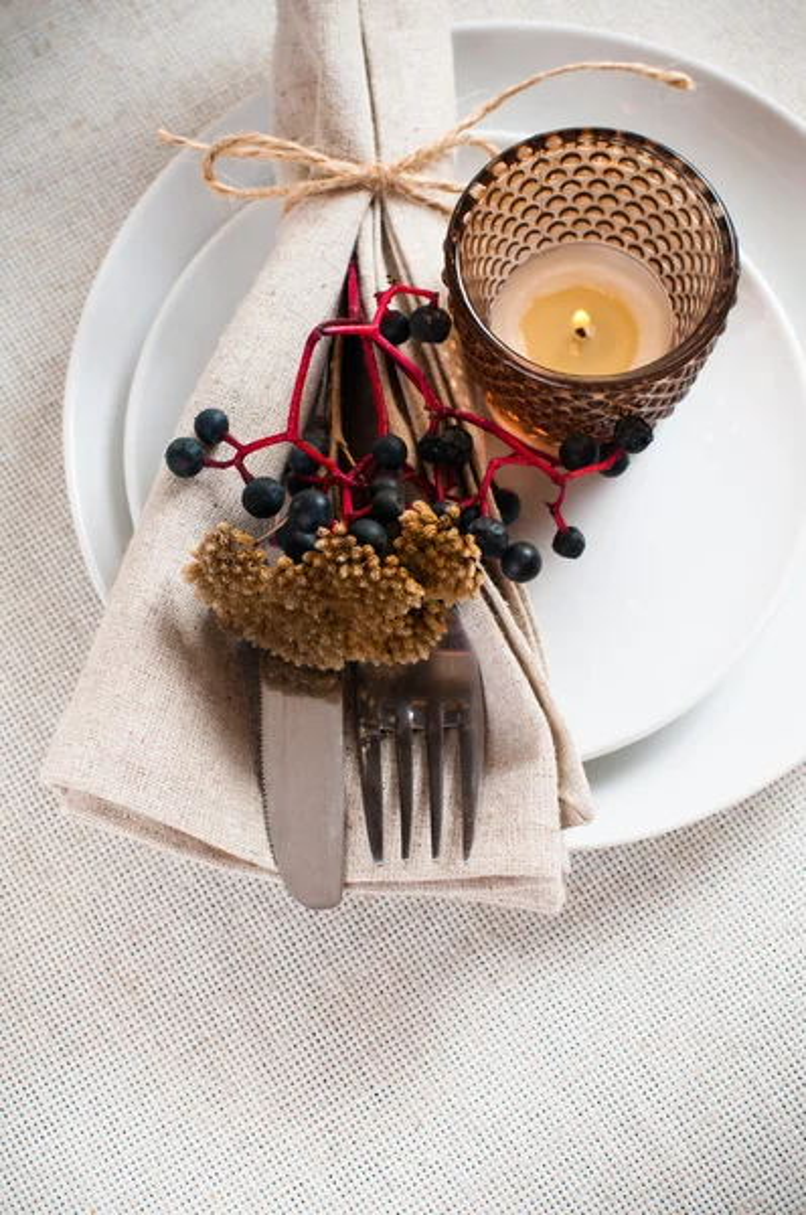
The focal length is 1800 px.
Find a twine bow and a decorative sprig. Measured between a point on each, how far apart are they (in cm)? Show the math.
Twine bow: pixel (381, 173), depth ≈ 51.7 cm
Decorative sprig: pixel (389, 450), depth ≈ 47.6 cm
Gap in the image plane ≈ 8.3 cm
Depth gap = 51.7 - 47.6 = 4.1 cm
Total distance = √(gap in the image plane² + depth gap²) = √(8.3² + 4.1²) = 9.3 cm
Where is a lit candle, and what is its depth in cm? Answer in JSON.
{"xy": [584, 310], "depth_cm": 52.4}
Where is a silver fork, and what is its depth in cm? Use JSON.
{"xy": [428, 713], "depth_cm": 49.7}
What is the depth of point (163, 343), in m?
0.552
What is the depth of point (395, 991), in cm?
55.2
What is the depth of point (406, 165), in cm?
51.6
